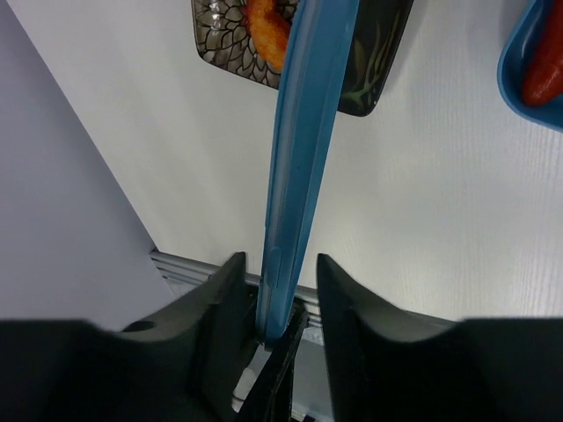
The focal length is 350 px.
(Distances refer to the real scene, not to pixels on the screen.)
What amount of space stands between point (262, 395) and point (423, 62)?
260 millimetres

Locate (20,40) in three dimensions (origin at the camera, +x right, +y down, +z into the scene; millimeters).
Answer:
(-421, -279, 544)

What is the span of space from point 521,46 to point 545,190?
0.127 m

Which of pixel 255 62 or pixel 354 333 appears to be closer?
pixel 354 333

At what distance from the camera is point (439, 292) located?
40.6cm

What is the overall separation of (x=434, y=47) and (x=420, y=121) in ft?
0.201

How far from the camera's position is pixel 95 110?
21.55 inches

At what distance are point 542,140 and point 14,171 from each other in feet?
2.322

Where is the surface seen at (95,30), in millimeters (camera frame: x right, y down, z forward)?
(-243, -236, 436)

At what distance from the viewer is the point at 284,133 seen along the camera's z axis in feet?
0.329

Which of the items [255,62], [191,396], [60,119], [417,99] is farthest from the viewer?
[60,119]

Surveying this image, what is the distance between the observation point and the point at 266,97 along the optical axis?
36.4cm

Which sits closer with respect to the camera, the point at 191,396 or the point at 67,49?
the point at 191,396

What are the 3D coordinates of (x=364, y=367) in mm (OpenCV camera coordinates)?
(14, 28, 62)

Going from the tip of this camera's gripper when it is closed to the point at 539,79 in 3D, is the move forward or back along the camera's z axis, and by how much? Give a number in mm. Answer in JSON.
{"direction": "forward", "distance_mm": 61}

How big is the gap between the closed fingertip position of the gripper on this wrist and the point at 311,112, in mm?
72

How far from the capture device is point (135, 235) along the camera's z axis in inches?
29.82

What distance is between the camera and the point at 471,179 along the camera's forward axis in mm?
305

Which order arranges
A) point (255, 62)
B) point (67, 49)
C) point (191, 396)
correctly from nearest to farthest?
point (191, 396) < point (255, 62) < point (67, 49)

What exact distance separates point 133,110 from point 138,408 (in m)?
0.522

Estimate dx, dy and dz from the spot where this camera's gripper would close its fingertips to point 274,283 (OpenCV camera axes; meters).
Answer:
(-0.002, 0.008, -0.011)

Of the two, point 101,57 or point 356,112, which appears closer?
point 356,112

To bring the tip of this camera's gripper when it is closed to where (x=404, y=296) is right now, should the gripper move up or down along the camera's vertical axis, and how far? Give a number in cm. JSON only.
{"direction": "down", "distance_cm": 8.6}

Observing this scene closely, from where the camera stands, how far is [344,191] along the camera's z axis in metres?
0.388

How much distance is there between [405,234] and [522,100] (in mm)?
186

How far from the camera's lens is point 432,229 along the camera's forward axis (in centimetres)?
35.8

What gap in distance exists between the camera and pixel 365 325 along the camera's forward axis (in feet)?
0.236
